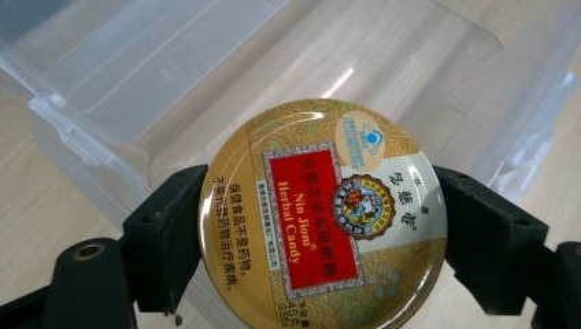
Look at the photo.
Prompt: Give me the range from the camera to the tin at (322, 220). Roughly is fine.
Response: It's roughly 8 centimeters from the lens.

Prompt: Give me the range from the camera to the point at (152, 259). Roughly is fine.
Response: It's roughly 6 centimeters from the lens.

Prompt: Give me the range from the camera to the point at (546, 87). Roughly is fine.
Response: It's roughly 14 centimeters from the lens.

Prompt: Give me the range from the camera to the point at (411, 114). Roughly is fine.
Response: It's roughly 25 centimeters from the lens.

Prompt: Give me the range from the camera to the point at (274, 84). Roughly is fine.
Response: It's roughly 26 centimeters from the lens.

Prompt: Give me the range from the camera to the point at (326, 281). Roughly is fine.
Response: It's roughly 8 centimeters from the lens.

